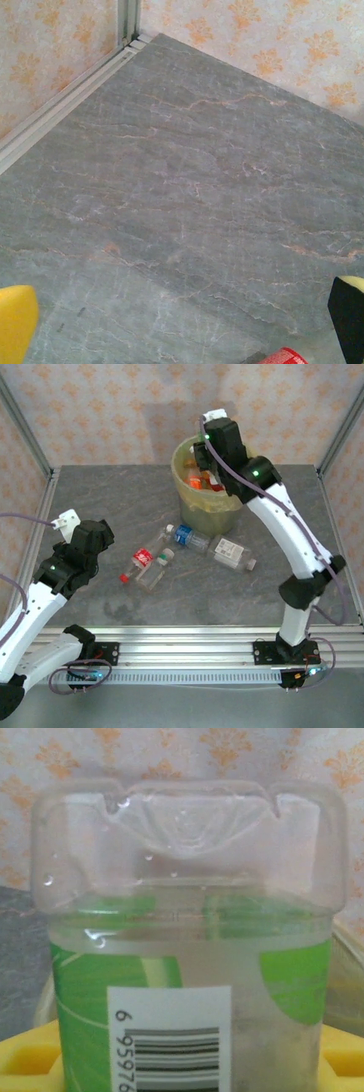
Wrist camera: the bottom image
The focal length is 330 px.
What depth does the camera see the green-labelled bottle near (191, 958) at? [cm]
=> 5.0 centimeters
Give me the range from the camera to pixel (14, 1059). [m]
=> 0.070 meters
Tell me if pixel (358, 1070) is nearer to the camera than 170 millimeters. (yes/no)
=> yes
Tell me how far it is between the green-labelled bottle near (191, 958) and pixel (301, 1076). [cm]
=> 3.0 centimeters
